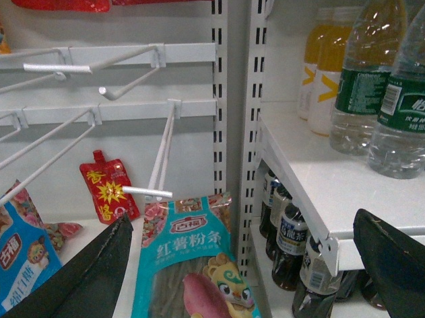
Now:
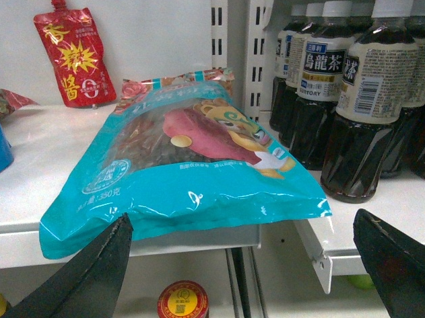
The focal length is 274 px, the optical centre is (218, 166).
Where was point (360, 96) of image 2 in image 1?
[312, 279]
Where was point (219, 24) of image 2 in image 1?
[220, 160]
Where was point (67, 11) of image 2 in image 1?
[105, 162]
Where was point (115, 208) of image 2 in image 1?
out of view
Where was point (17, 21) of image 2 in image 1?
[67, 168]
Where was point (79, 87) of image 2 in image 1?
[112, 212]
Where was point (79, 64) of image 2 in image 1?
[112, 196]
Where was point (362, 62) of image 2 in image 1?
[312, 262]
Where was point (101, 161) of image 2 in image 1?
out of view
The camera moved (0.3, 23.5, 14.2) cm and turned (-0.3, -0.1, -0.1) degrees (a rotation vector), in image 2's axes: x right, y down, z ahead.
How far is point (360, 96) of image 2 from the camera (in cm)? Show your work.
Same point in image 1: (312, 279)
Lens distortion: small
Corrected for the turn = (312, 279) rotated by (0.3, 0.1, 0.1) degrees = (312, 278)
Shift in y = 278 − 96 = 182 px
Pixels from centre = 278 − 166 = 112 px
Depth = (focal length × move down − pixels from centre × move ahead) / shift = (274 × 23.5 − 112 × 14.2) / 182 = (6439 − 1590.4) / 182 = 4848.6 / 182 = 26.6 cm
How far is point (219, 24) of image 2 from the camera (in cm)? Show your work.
Same point in image 1: (220, 160)
Lens distortion: small
Corrected for the turn = (220, 160) rotated by (0.3, 0.1, 0.1) degrees = (220, 159)
Shift in y = 159 − 24 = 135 px
Pixels from centre = 159 − 166 = -7 px
Depth = (focal length × move down − pixels from centre × move ahead) / shift = (274 × 23.5 − (-7) × 14.2) / 135 = (6439 − (-99.4)) / 135 = 6538.4 / 135 = 48.4 cm
